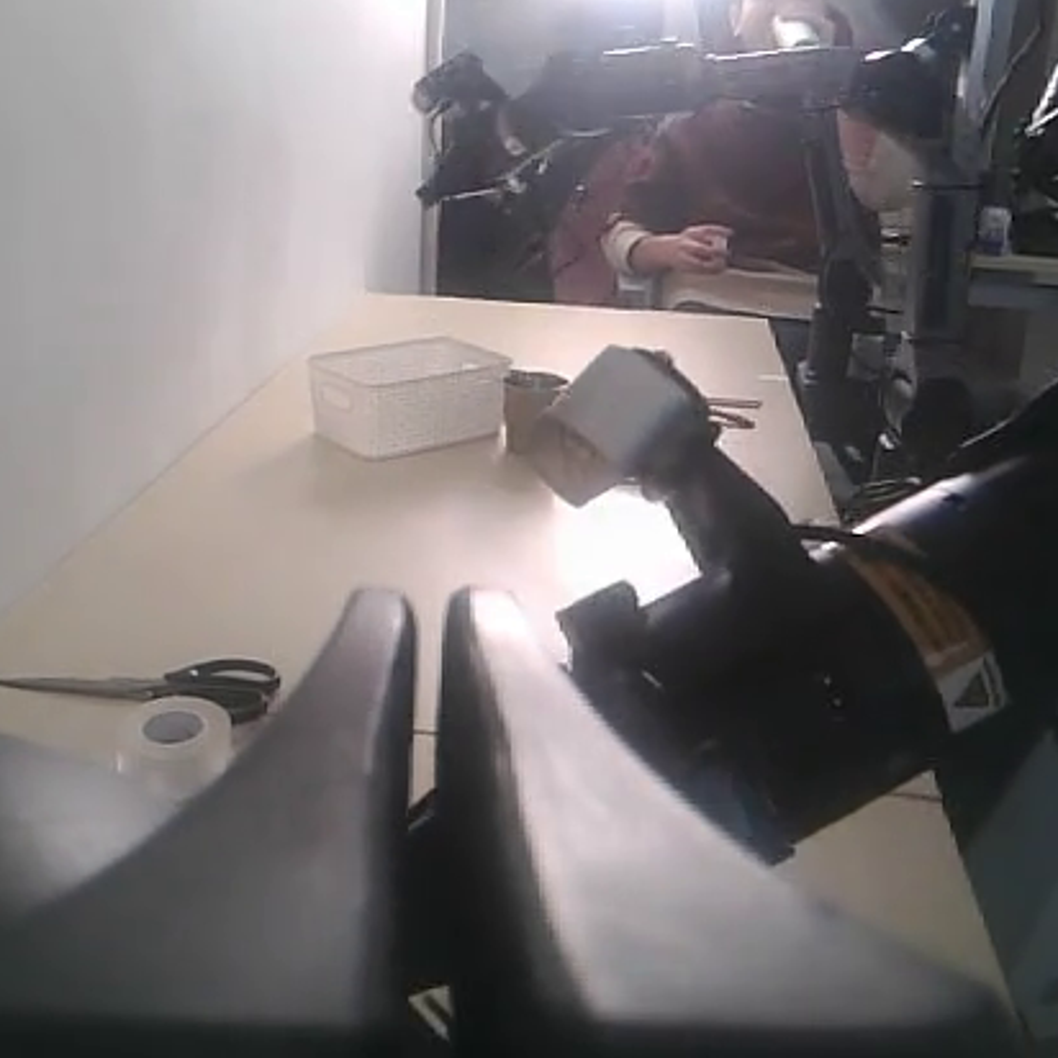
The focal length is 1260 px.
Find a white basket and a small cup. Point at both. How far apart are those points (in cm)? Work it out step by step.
White basket: at (401, 396), depth ~ 118.6 cm
Small cup: at (532, 383), depth ~ 126.0 cm
Gap across the image ~ 12.9 cm
Depth gap = 126.0 - 118.6 = 7.4 cm
Straight-line distance = sqrt(gap across the image**2 + depth gap**2) = sqrt(12.9**2 + 7.4**2) = 14.9 cm
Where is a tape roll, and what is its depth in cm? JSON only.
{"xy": [173, 740], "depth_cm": 73.5}
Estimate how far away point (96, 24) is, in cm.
96.3
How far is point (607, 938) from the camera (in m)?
0.061
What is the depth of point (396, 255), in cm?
204.6
